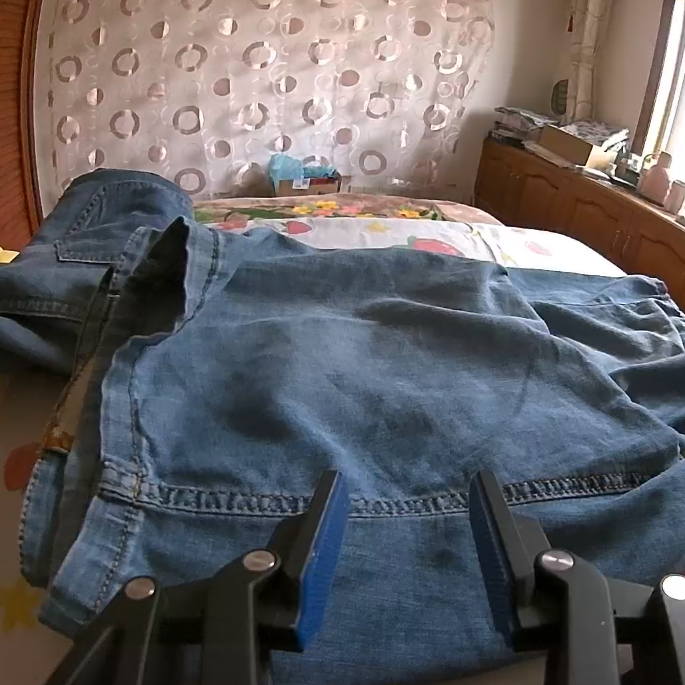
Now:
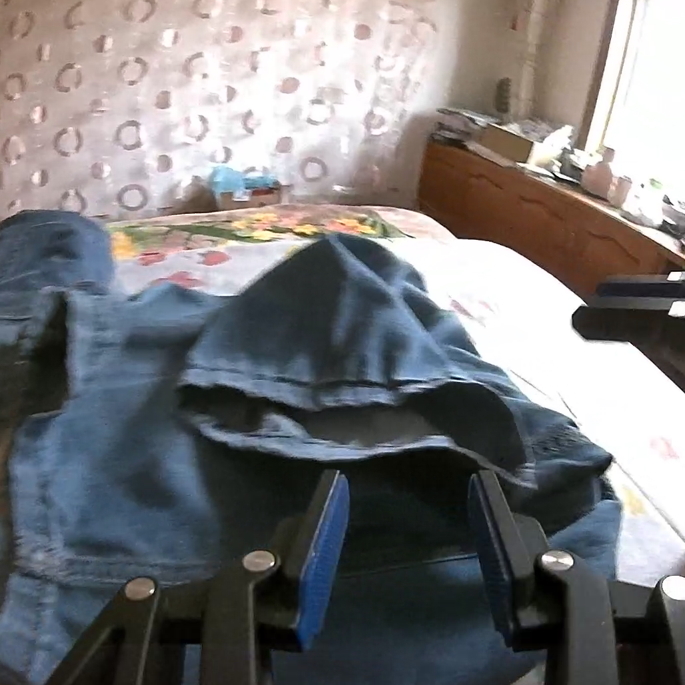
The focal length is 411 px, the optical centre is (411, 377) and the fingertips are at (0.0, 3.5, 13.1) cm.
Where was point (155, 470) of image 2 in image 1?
[264, 404]
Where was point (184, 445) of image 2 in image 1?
[295, 382]
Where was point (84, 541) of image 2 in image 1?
[180, 471]
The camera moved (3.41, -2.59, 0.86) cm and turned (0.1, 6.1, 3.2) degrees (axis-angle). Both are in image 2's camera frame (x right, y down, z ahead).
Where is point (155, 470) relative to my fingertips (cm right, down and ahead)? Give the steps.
In image 1: (264, 404)
Lens distortion: too large to triangulate
Estimated depth: about 15.8 cm
Right of the camera: about -11.7 cm
Down from the camera: about 4.2 cm
Offset = (right, down, depth) - fingertips = (-11.7, 4.2, 15.8) - (0.0, 3.5, 13.1) = (-11.7, 0.7, 2.7) cm
Would the fingertips close on that exact spot? no
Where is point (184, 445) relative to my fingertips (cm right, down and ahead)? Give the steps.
In image 1: (295, 382)
Lens distortion: too large to triangulate
Estimated depth: about 17.1 cm
Right of the camera: about -10.7 cm
Down from the camera: about 3.2 cm
Offset = (right, down, depth) - fingertips = (-10.7, 3.2, 17.1) - (0.0, 3.5, 13.1) = (-10.7, -0.3, 4.0) cm
Would the fingertips close on that exact spot? no
